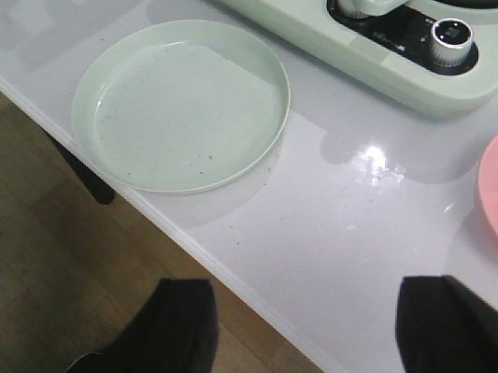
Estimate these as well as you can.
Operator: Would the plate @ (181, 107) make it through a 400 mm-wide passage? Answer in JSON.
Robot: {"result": true}
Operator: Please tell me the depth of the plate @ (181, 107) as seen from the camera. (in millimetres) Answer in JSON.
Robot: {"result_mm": 413}
